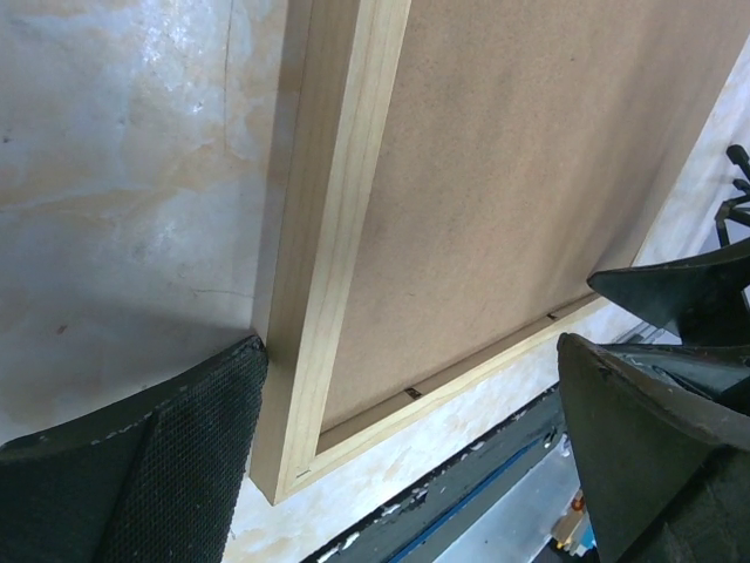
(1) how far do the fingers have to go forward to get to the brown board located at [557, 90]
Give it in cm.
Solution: Approximately 10.5 centimetres.
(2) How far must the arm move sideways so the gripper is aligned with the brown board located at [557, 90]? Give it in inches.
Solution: My estimate is 2.3 inches right.
